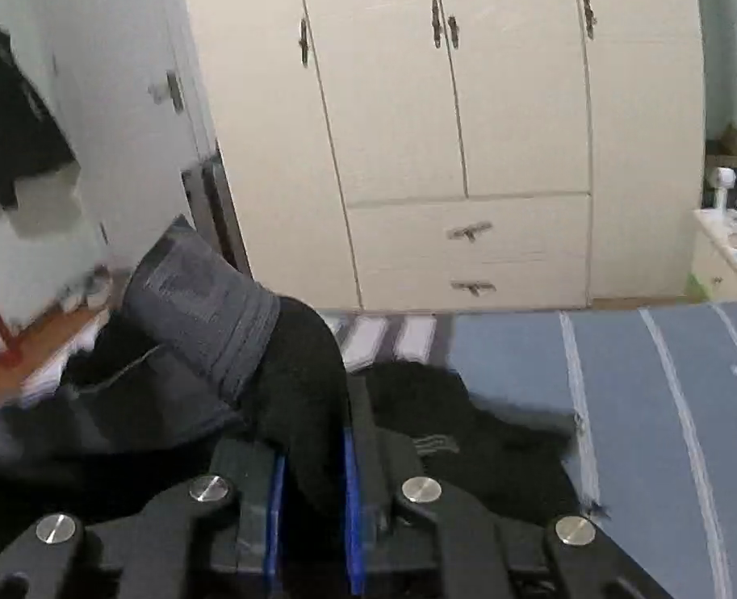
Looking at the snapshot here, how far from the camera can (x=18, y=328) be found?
2079 mm

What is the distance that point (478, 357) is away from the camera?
2.897ft

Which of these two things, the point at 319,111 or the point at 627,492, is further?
the point at 319,111

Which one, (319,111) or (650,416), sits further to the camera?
(319,111)

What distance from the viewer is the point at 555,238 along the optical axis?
1521 mm

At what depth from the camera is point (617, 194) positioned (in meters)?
1.408

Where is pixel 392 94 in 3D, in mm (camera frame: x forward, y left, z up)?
(1393, -81, 605)

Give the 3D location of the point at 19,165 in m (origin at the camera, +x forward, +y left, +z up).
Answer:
(1.909, 1.668, 0.621)

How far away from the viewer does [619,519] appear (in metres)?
0.546

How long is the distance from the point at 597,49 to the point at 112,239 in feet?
8.543

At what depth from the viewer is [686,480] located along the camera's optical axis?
1.844 ft

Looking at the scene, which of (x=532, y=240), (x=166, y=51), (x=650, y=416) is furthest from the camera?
(x=166, y=51)

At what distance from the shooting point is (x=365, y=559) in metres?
0.071

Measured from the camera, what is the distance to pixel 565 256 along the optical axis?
1.546 m

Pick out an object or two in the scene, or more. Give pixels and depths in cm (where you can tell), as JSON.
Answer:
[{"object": "grey ribbed waistband", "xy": [200, 316]}, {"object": "cream wardrobe", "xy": [436, 27], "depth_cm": 126.3}]

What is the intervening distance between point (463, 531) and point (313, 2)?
1.516 meters

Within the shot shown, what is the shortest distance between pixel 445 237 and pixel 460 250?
6.7 cm

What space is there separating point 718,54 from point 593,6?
2.891ft
